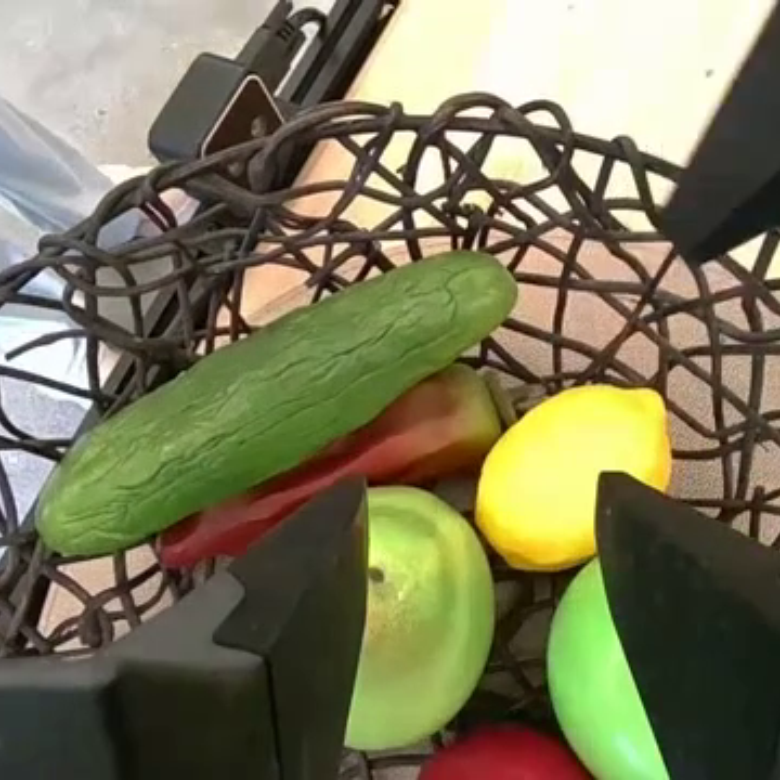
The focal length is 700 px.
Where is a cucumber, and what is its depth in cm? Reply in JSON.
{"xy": [297, 382], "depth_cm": 20.7}
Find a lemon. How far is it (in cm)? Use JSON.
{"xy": [590, 432], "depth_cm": 20.1}
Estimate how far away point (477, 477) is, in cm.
22.8
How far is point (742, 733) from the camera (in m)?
0.067
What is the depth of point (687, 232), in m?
0.091
